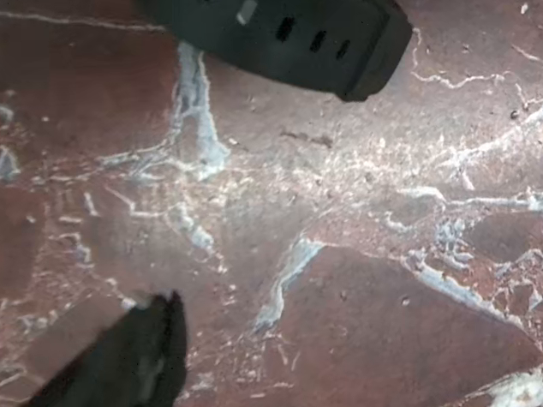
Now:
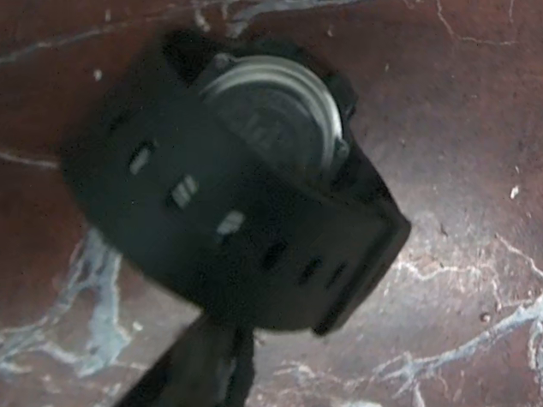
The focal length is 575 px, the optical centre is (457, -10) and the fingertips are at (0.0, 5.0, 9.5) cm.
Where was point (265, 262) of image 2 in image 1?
[280, 34]
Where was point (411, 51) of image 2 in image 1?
out of view
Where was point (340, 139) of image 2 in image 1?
out of view
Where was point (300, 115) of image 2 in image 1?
out of view
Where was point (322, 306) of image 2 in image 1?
[343, 75]
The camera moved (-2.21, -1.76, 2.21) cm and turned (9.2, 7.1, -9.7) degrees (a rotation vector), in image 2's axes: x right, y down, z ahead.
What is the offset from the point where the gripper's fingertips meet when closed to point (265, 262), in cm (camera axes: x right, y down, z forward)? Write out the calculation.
Match in image 1: (280, 34)
Lens distortion: small, but non-square pixels can throw off triangulation
Depth ≈ 8.1 cm
Right of the camera ≈ -2.7 cm
Down from the camera ≈ 3.6 cm
From the fingertips = (right, down, depth) - fingertips = (-2.7, 3.6, 8.1) - (0.0, 5.0, 9.5) = (-2.7, -1.4, -1.4) cm
If I closed now, would that point be between the fingertips? no
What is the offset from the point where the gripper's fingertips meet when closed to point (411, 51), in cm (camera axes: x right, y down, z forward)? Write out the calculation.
Match in image 1: out of view, so can't triangulate
Depth ≈ 15.6 cm
Right of the camera ≈ -1.3 cm
Down from the camera ≈ 1.5 cm
From the fingertips = (right, down, depth) - fingertips = (-1.3, 1.5, 15.6) - (0.0, 5.0, 9.5) = (-1.3, -3.5, 6.1) cm
If I closed now, would that point be between the fingertips? no
